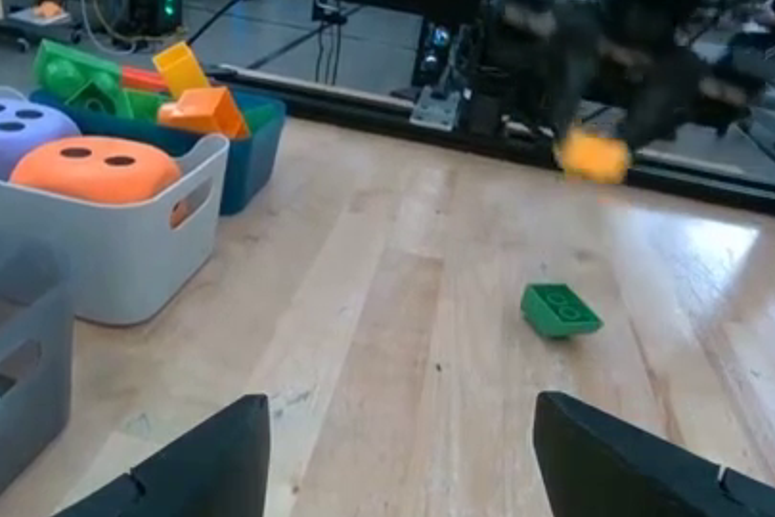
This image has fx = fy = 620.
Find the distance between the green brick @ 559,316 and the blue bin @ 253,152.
~266 mm
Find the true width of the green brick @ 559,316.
~47 mm
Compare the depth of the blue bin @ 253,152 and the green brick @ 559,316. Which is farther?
the blue bin
